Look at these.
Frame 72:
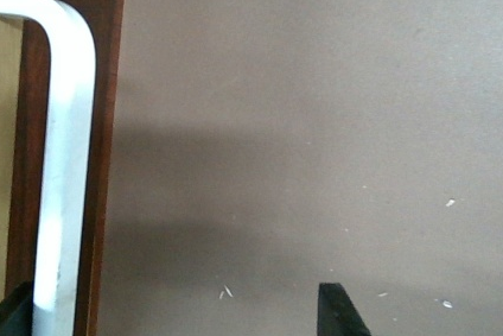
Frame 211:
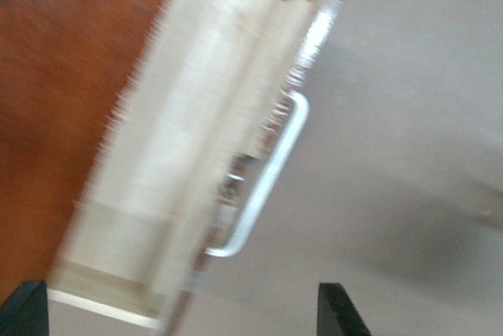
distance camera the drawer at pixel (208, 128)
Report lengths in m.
About 0.429 meters from the camera.
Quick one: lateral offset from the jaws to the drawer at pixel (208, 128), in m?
0.007 meters right or so.
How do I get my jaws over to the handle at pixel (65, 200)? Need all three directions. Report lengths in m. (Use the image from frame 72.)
Looks like 0.030 meters left, 0.047 meters up and 0.032 meters back.
